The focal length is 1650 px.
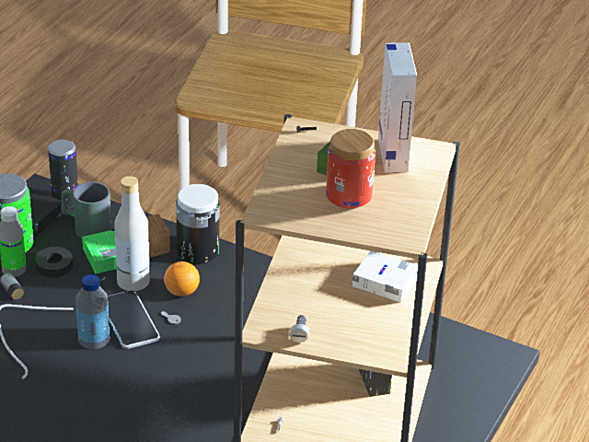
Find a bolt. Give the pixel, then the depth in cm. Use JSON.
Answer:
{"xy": [299, 330], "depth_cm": 256.5}

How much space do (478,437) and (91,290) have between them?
70.9 cm

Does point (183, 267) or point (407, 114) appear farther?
point (183, 267)

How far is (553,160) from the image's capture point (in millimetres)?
4978

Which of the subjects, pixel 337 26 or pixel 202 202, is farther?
pixel 337 26

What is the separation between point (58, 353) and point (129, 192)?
0.309m

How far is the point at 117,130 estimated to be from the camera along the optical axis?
16.516ft

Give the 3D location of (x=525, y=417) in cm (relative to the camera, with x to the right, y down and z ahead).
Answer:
(57.4, 48.9, 410.1)

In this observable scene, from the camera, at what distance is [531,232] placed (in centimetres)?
469.5

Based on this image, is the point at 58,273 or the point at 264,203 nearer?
the point at 264,203

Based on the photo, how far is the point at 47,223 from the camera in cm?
318.5

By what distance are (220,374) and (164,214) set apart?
1.871 meters

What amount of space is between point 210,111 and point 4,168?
852 mm

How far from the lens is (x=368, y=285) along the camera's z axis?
2.678m

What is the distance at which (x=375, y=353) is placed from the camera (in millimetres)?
2570

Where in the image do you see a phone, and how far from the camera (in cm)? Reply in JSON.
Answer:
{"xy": [131, 319], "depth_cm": 297.1}

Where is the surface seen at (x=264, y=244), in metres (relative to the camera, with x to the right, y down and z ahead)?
(-0.084, 0.066, 4.615)

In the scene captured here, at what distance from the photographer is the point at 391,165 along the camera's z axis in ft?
8.332

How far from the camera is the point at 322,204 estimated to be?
8.132 ft
